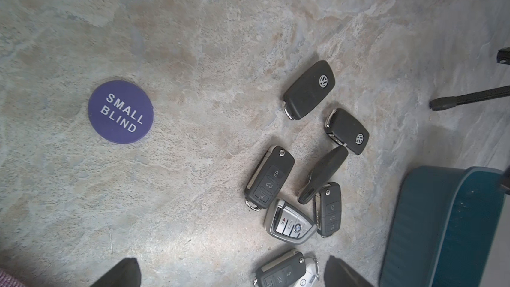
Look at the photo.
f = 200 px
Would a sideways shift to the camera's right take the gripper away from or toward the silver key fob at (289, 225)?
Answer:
toward
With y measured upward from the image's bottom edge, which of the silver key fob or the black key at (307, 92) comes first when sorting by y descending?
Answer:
the black key
